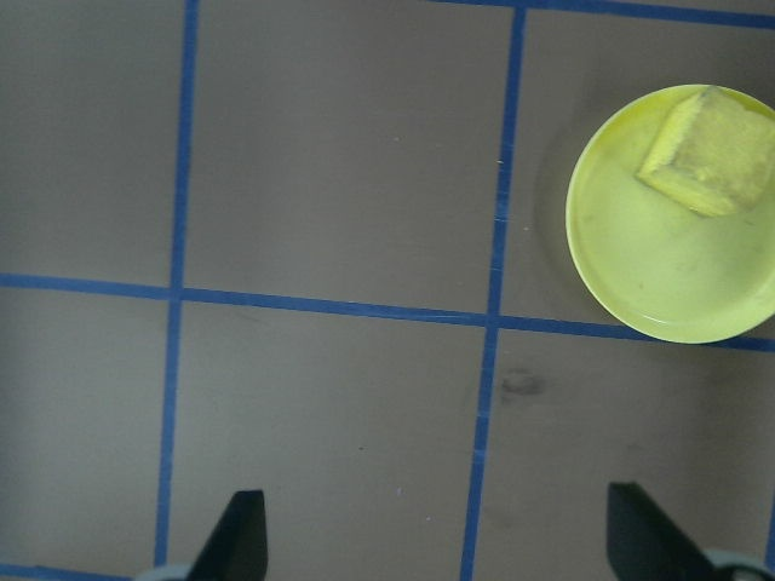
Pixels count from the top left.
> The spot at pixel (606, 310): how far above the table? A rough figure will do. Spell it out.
zero centimetres
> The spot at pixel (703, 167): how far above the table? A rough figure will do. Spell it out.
two centimetres
